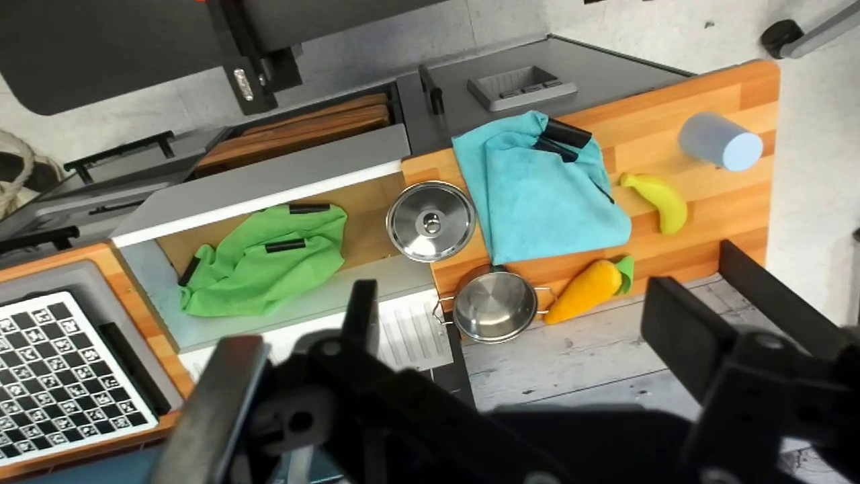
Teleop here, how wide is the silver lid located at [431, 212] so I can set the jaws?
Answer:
That'd be about 3.8 inches.
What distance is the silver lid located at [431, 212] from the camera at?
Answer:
Approximately 21.4 inches.
